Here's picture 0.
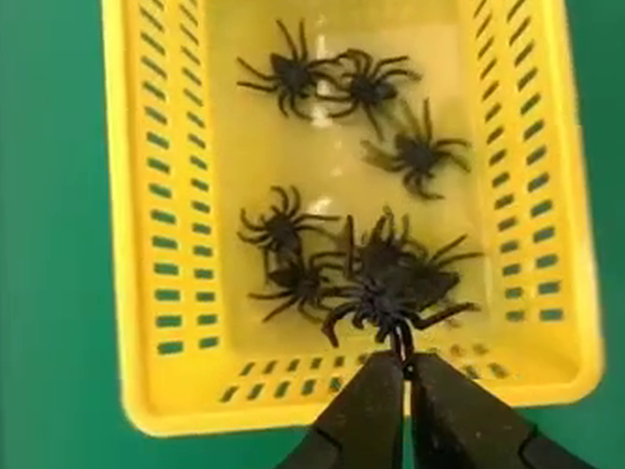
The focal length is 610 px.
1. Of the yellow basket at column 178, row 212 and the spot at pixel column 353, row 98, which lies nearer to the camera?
the yellow basket at column 178, row 212
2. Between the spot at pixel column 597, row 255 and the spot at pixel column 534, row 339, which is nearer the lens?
the spot at pixel column 534, row 339
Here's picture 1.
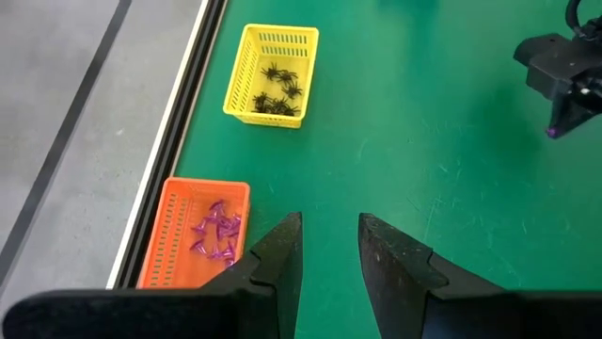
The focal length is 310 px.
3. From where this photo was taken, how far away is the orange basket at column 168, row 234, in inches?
15.6in
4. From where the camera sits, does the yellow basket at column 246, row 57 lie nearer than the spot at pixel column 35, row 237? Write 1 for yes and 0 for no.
1
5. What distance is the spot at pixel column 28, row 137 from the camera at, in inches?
58.8in
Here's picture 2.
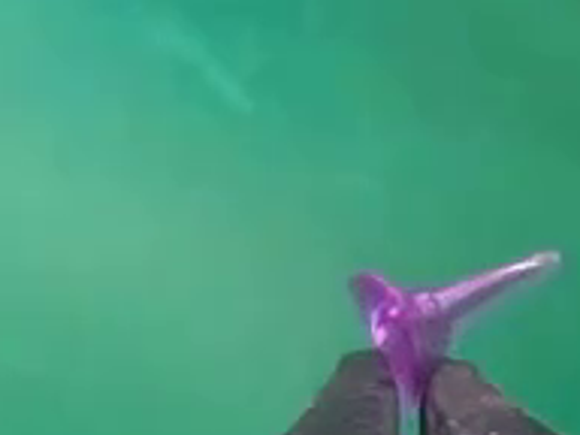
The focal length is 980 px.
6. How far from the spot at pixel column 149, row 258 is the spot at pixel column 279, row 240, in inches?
1.3in
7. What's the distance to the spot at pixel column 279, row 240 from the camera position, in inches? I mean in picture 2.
8.9in
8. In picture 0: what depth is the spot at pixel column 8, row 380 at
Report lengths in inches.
8.2in
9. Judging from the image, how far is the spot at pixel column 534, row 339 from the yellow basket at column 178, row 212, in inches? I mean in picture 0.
4.1in
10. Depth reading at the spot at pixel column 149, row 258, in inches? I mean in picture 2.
9.4in
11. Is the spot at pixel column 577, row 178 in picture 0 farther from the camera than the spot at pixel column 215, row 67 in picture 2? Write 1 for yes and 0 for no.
0
